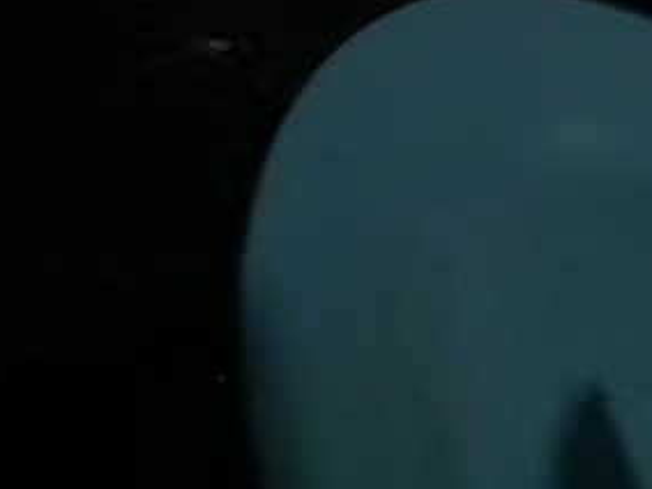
Q1. How far is point x=388, y=31 from where the picture was taken (centimetres)? Number only.
A1. 15.3

Q2. How far does point x=487, y=444 lie from the point of view of this shot (centimetres)? Number only.
A2. 13.5

Q3. Range to point x=616, y=245 (centimetres)? Number only.
A3. 17.7

Q4. Point x=404, y=197 is how far from the camera (centimetres)? Number only.
A4. 14.5

Q5. What's the distance from my viewpoint to point x=268, y=402 (centimetres)? Number only.
A5. 10.7

